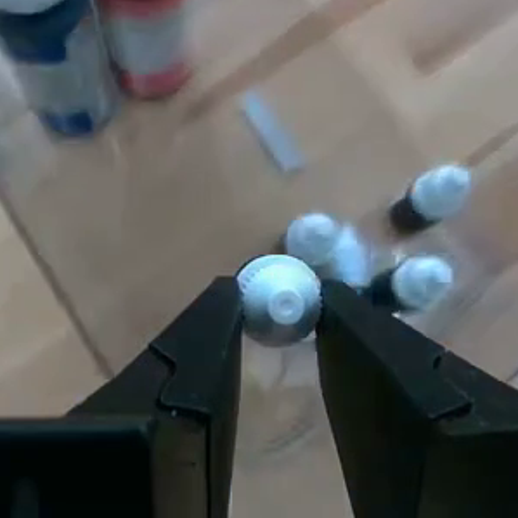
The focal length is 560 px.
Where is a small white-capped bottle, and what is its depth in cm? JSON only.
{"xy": [276, 278], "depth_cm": 10.1}
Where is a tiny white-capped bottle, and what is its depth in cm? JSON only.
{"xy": [437, 194], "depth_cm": 20.3}
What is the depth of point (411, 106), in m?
0.262
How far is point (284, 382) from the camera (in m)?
0.222
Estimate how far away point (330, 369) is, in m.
0.092
